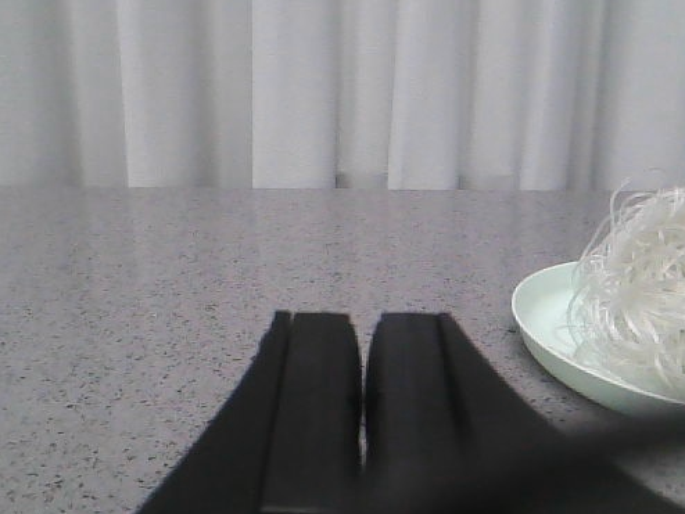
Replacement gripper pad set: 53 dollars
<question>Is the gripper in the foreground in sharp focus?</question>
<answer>No, the gripper in the foreground looks blurry.</answer>
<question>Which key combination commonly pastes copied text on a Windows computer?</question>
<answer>Ctrl+V commonly pastes copied text.</answer>
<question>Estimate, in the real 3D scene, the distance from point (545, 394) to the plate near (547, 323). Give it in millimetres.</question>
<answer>roughly 66 millimeters</answer>
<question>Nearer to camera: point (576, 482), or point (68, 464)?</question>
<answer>point (576, 482)</answer>
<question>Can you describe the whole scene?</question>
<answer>A speckled grey surface stretches back to a pale, vertically folded backdrop. On the right is a pale green plate with a heap of thin, translucent whitish strands on it. Two dark gripper fingers extend into view from the bottom, and most of the surface is empty.</answer>
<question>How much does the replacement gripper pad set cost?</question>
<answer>It costs 53 dollars.</answer>
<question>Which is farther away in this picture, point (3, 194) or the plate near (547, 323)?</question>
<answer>point (3, 194)</answer>
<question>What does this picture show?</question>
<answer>A dark gripper reaches over a speckled grey surface, with a pale green plate holding a tangle of translucent whitish strands on the right and a pale curtain-like backdrop behind.</answer>
